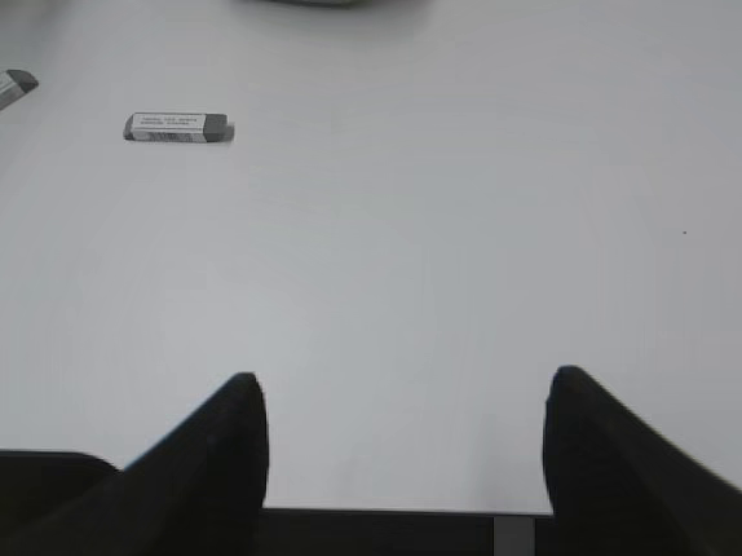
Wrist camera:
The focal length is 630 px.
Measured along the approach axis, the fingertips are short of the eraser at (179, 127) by 298 millimetres.
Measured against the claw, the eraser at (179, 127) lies left.
